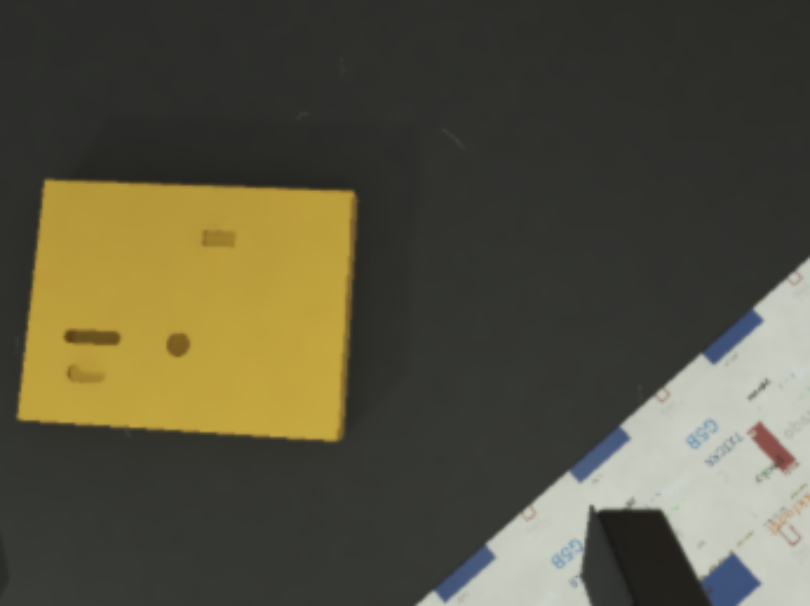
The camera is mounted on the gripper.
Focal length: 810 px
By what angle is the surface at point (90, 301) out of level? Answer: 0 deg
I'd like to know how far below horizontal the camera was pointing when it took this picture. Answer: 85 deg
